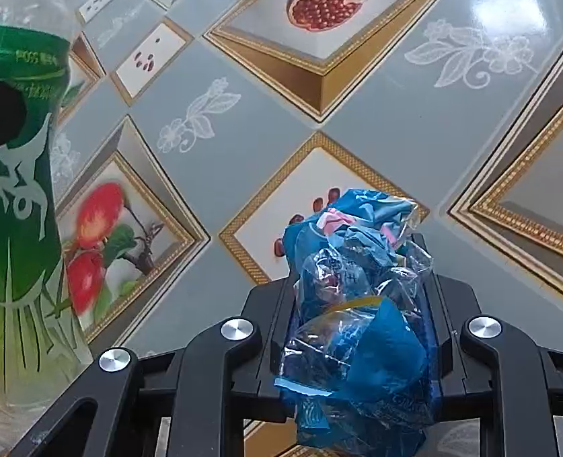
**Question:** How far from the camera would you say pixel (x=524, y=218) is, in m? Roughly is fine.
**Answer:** About 0.12 m from the camera.

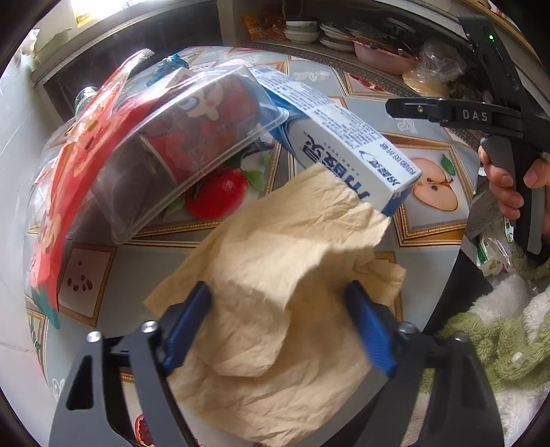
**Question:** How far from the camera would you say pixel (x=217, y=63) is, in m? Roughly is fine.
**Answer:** About 0.31 m from the camera.

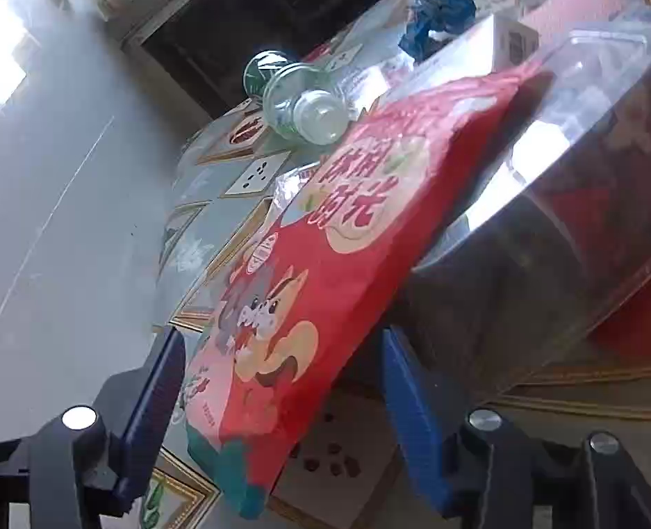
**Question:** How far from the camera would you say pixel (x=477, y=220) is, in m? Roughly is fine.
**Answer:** About 0.12 m from the camera.

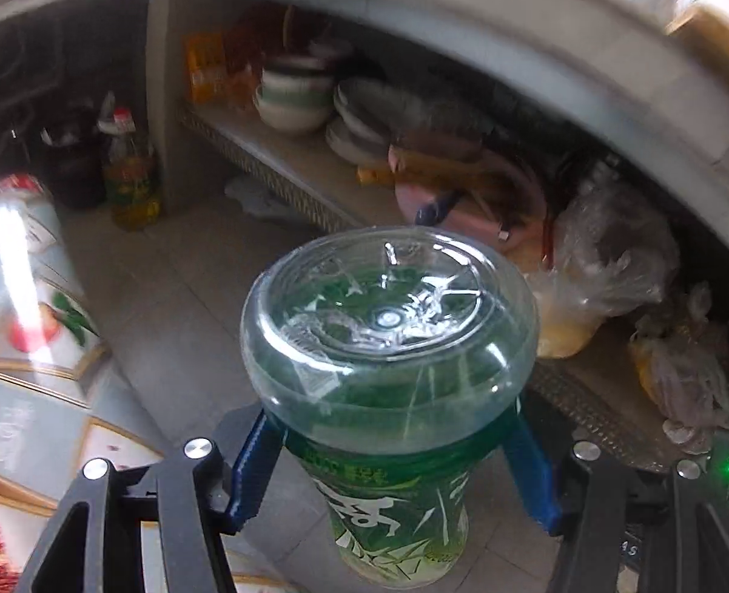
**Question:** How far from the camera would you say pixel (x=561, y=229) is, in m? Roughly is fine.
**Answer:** About 0.43 m from the camera.

